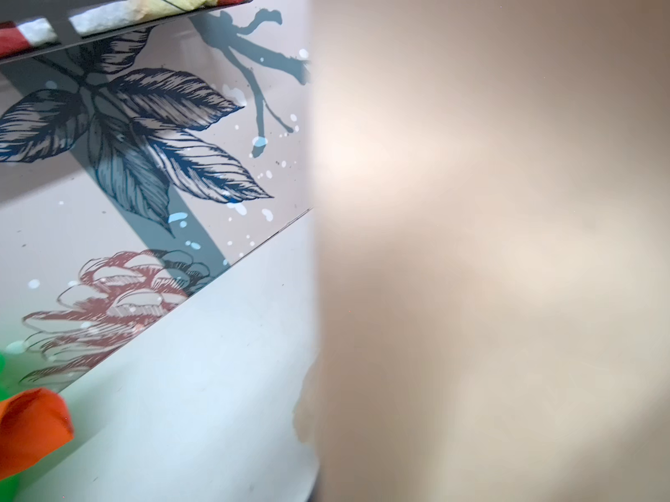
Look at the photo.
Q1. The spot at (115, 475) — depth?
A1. 29.6cm

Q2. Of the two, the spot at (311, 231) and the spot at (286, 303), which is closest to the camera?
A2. the spot at (286, 303)

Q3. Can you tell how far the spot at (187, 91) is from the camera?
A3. 46.0cm

